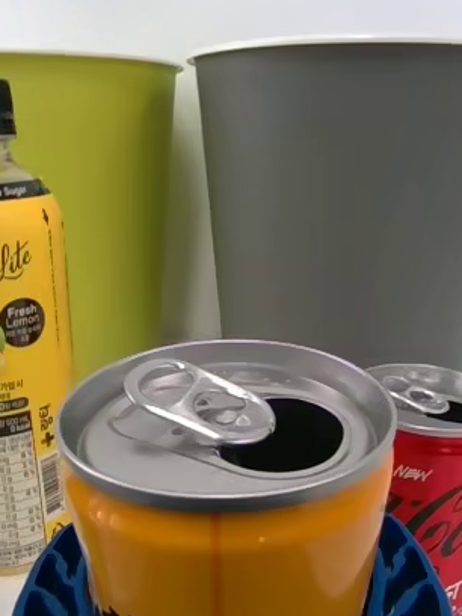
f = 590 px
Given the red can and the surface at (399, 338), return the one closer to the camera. red can
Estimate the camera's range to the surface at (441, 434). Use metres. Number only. 0.181
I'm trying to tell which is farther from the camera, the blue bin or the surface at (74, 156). No blue bin in view
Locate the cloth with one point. Not in view
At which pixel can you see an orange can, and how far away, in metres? (227, 530), 0.085 metres
